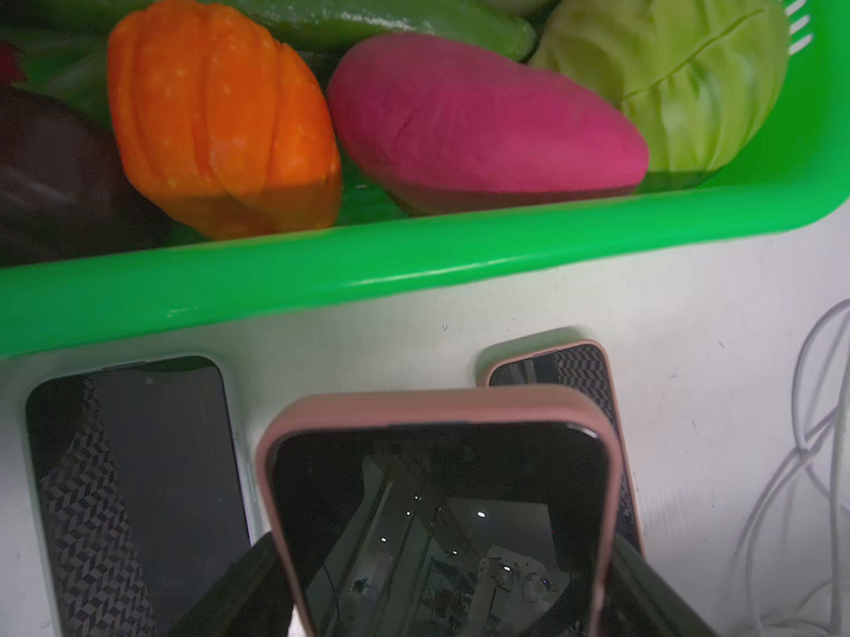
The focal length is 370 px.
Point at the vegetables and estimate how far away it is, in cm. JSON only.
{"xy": [218, 116], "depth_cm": 10.2}
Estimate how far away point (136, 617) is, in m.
0.15
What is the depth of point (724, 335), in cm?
24.1
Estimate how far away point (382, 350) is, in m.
0.19
